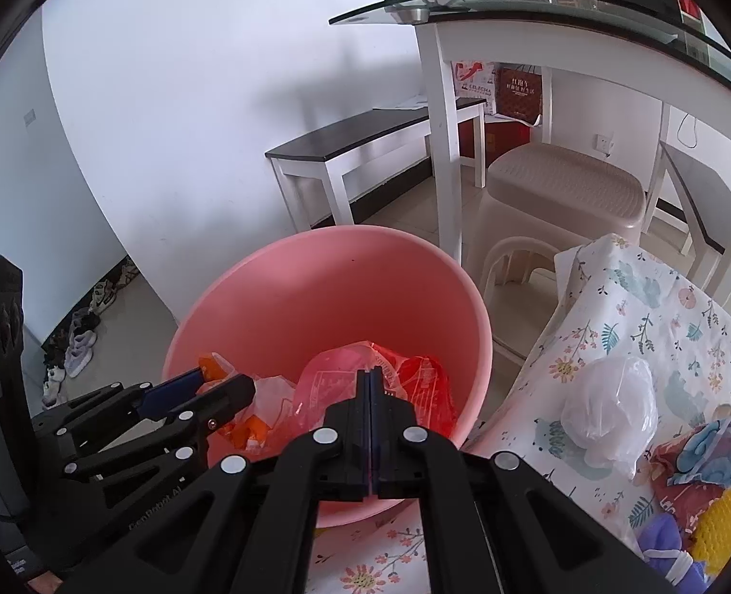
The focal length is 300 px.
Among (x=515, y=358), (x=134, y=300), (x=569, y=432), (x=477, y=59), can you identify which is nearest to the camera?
(x=569, y=432)

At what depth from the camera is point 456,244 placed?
0.64m

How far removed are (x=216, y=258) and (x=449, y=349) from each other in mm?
856

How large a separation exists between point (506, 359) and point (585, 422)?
1.679 ft

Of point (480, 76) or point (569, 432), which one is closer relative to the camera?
point (569, 432)

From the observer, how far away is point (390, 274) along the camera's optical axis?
9.58 inches

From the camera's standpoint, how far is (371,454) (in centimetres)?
7.8

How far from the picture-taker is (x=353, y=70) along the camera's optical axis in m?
0.87

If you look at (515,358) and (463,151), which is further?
(463,151)

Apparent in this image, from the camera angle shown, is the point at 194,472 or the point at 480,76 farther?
the point at 480,76

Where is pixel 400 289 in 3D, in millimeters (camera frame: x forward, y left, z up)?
(241, -29, 6)

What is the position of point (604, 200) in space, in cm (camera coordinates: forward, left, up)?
(30.3, -34.1, 14.0)

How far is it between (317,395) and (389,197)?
1.30 m

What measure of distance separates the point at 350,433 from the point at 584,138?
5.608 feet

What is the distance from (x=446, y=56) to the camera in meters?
0.36

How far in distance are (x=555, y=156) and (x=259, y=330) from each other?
22.10 inches

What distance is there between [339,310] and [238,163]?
73.1 cm

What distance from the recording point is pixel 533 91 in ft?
3.16

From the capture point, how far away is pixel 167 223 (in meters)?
0.69

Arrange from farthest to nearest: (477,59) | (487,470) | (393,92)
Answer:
(393,92) → (477,59) → (487,470)

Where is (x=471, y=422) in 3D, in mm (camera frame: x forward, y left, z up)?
(118, -48, -56)

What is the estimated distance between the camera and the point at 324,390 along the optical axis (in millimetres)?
135

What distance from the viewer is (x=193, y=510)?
1.87 inches
